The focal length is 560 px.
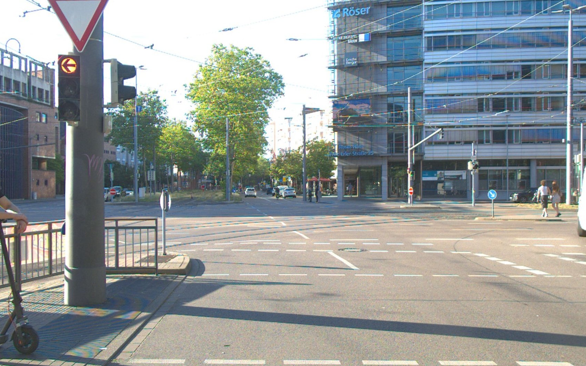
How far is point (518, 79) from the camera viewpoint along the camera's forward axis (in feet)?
196

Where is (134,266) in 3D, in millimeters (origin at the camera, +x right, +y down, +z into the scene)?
(-2817, 1419, 9833)

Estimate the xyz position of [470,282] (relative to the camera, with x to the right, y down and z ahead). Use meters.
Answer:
(2.97, 1.59, 9.37)

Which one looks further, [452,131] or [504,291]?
[452,131]

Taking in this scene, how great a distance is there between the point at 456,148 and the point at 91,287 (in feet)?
187

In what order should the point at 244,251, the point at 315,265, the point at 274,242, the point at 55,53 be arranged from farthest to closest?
the point at 274,242 → the point at 244,251 → the point at 315,265 → the point at 55,53

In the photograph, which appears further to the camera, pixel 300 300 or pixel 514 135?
pixel 514 135

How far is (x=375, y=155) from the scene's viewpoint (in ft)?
205

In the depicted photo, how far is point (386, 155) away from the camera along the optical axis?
62267mm

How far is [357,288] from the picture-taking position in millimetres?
8685

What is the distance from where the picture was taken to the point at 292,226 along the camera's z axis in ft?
75.2

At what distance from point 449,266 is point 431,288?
2.84 meters

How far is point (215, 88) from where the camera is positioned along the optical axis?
6667 cm

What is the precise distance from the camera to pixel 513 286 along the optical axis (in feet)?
29.8

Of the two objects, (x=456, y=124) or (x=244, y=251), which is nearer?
(x=244, y=251)

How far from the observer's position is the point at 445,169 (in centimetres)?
6256

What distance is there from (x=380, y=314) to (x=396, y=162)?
6241 centimetres

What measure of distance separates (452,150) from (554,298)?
54.1 metres

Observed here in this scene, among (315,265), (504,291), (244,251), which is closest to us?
(504,291)

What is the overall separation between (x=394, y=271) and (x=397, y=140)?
53826 mm

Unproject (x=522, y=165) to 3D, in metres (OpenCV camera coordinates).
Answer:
(24.82, -1.85, 60.73)

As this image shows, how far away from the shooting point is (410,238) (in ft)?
56.5

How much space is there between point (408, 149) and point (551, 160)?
52.6 feet
